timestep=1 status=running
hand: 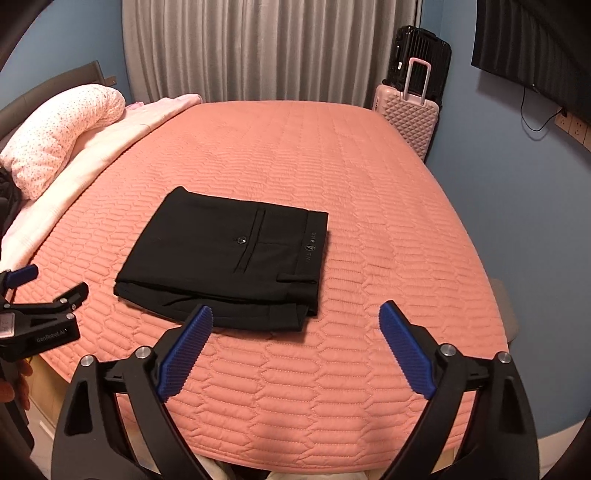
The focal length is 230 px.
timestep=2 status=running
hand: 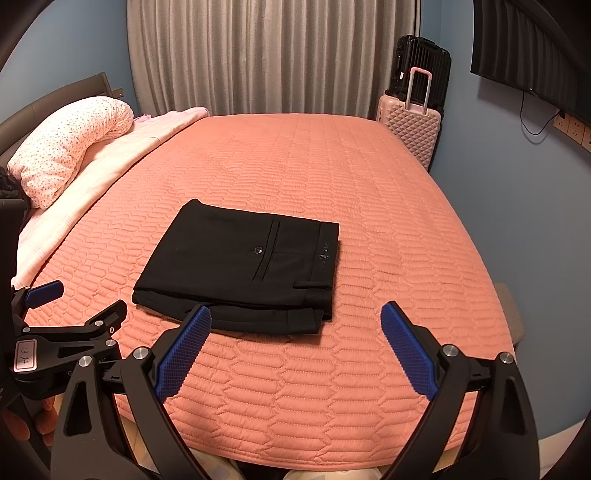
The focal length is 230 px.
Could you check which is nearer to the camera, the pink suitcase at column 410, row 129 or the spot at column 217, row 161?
The spot at column 217, row 161
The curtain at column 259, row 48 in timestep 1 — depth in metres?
1.155 m
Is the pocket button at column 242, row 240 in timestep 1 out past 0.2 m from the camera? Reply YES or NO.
YES
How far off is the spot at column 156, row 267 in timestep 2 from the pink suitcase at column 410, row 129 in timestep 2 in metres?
1.485 m
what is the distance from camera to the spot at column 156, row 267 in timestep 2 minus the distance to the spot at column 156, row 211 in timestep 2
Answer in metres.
-0.140 m
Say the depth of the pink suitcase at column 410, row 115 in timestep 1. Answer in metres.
1.117 m
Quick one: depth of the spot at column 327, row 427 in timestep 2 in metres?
0.207 m
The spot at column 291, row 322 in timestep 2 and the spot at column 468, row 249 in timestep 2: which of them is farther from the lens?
The spot at column 468, row 249 in timestep 2
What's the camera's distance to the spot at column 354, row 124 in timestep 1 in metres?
0.844 m
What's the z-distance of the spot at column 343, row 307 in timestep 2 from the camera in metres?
0.324 m
